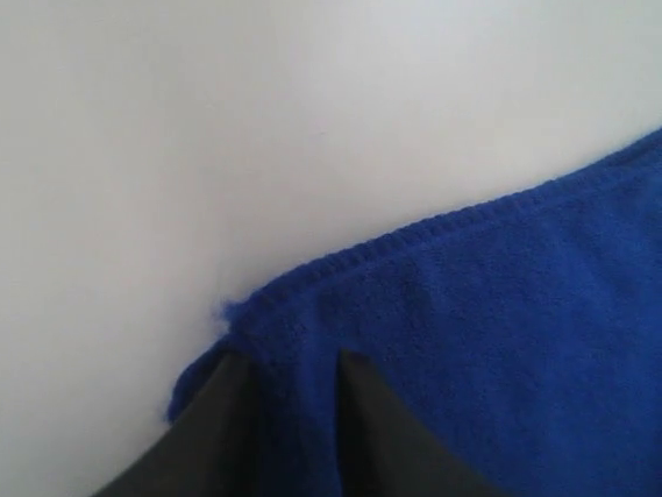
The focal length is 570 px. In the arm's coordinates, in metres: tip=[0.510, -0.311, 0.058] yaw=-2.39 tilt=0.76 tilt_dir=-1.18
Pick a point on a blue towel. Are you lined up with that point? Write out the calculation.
Blue towel: at (505, 313)
Spot straight below the gripper: (275, 399)
Offset right in the picture ≈ 0.065 m
Offset up in the picture ≈ 0.024 m
Picture right, in the arm's axes = (cos(yaw), sin(yaw)) = (cos(-2.39), sin(-2.39)) = (-0.731, -0.683)
Picture up, in the arm's axes = (-sin(yaw), cos(yaw)) = (0.683, -0.731)
Move = offset right · picture right + offset up · picture up = 0.065 · (-0.731, -0.683) + 0.024 · (0.683, -0.731) = (-0.031, -0.062) m
Goal = tip + move = (0.510, -0.311) + (-0.031, -0.062) = (0.479, -0.373) m
Length of the move = √((-0.031)² + (-0.062)²) = 0.069 m
Lined up (within 0.02 m)? 0.069 ≥ 0.02, so no
